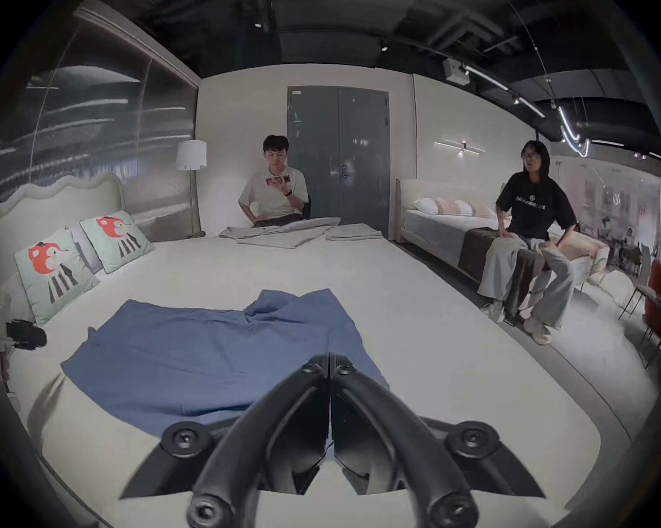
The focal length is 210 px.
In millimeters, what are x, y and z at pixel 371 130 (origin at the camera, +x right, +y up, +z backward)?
(569, 1892, -2495)

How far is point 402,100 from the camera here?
2333 mm

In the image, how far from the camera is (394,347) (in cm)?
32.8

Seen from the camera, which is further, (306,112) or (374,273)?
(306,112)

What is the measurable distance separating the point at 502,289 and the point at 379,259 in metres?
0.97

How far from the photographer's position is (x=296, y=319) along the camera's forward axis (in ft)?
1.29

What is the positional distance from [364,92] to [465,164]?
202.6 cm

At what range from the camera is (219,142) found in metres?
2.29

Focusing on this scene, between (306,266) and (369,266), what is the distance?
215 millimetres

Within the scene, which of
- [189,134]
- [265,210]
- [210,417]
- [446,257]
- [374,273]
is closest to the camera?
[210,417]

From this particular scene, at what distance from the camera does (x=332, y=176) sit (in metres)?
2.69

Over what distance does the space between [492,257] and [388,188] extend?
2105mm

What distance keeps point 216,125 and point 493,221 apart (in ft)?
12.58

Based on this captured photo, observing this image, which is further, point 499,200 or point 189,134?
point 189,134

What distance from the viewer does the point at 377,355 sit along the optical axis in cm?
31.4

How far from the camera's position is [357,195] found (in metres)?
2.82

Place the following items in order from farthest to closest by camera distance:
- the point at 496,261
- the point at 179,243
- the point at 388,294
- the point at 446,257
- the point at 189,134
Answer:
the point at 189,134 > the point at 446,257 > the point at 179,243 > the point at 496,261 > the point at 388,294

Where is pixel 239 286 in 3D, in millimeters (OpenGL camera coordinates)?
(-261, -63, -553)

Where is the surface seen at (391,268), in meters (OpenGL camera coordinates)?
(0.202, -0.015, -0.660)

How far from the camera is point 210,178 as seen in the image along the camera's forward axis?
243.4 cm

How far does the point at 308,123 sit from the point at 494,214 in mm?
3030

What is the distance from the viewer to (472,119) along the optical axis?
2.45m
